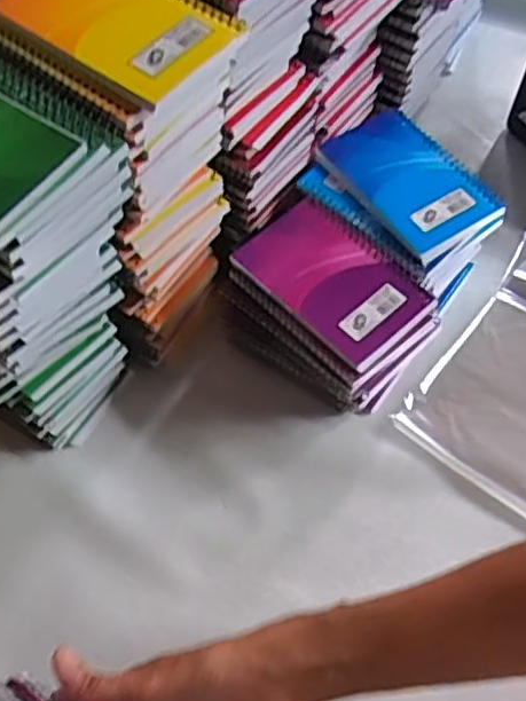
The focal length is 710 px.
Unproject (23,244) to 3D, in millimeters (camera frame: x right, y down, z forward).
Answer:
(-121, -50, 367)

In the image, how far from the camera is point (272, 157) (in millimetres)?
564

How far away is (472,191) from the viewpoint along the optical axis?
1.901ft

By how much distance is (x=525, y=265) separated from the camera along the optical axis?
67.2cm

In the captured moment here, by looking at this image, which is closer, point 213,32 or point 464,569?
point 464,569

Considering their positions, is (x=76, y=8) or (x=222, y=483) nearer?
(x=76, y=8)

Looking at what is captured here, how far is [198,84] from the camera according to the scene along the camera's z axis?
0.44 meters

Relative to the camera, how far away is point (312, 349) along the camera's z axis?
1.689 feet

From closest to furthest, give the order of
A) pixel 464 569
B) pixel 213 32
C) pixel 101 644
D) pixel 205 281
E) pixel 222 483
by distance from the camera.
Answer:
pixel 464 569, pixel 213 32, pixel 101 644, pixel 222 483, pixel 205 281

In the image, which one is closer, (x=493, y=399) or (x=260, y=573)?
(x=260, y=573)

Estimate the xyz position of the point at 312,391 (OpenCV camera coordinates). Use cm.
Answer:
(4.0, 3.8, 58.7)

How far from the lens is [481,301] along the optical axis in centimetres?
65.1

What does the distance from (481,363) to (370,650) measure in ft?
1.06

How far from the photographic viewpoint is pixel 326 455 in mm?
559

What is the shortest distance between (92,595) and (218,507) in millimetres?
115

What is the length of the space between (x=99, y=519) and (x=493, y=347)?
0.36m

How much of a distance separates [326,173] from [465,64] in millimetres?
303

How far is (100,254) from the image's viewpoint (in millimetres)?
454

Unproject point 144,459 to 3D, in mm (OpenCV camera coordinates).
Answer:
(-95, 91, 561)

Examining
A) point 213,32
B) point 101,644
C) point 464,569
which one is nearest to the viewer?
point 464,569

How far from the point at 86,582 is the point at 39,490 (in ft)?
0.27

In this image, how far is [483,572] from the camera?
1.143 feet

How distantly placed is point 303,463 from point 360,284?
0.466ft
